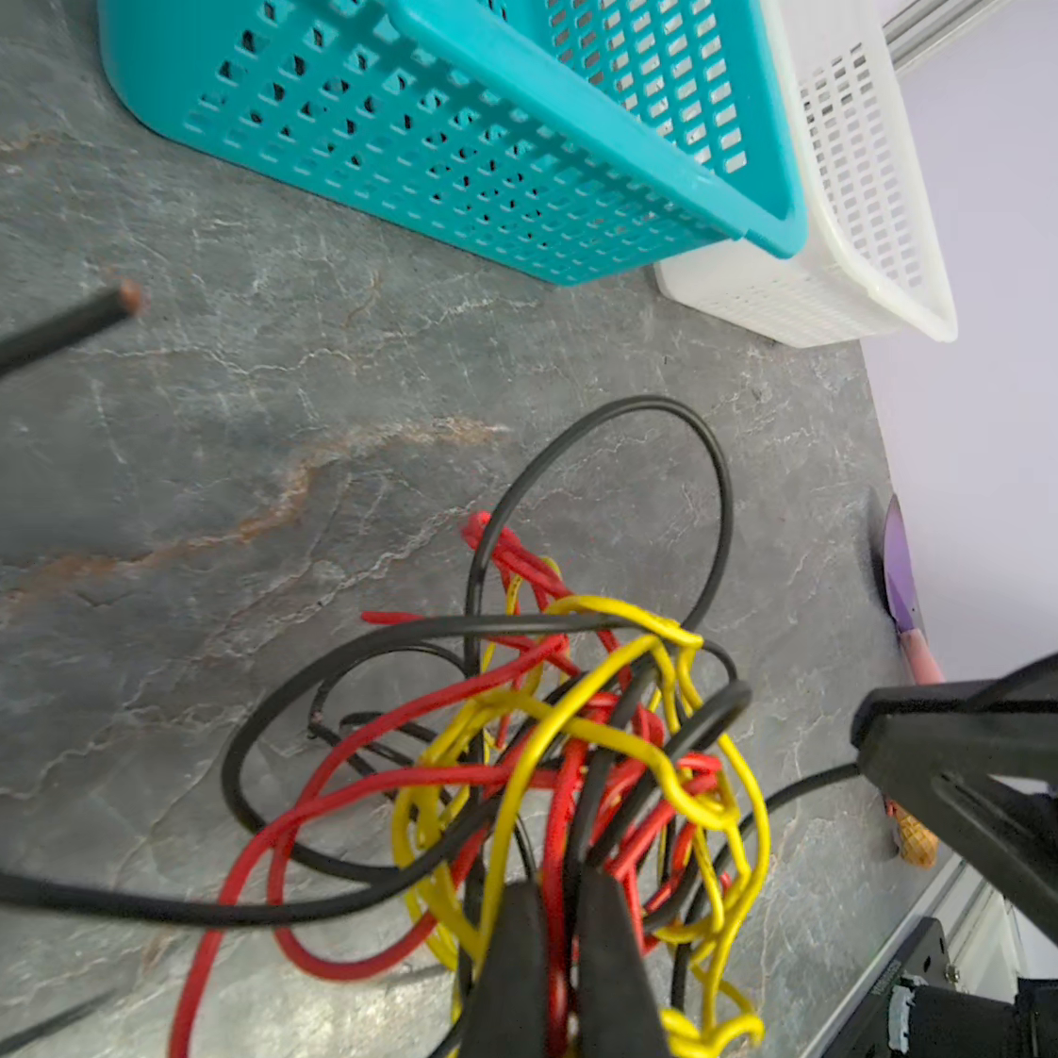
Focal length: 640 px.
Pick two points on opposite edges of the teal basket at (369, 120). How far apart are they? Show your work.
Physical span ≈ 22.9 cm
Edges: (180, 141), (790, 141)
Span in the image = 790 − 180 = 610 px
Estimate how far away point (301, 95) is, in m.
0.169
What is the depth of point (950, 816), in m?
0.136
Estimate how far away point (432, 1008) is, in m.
0.198
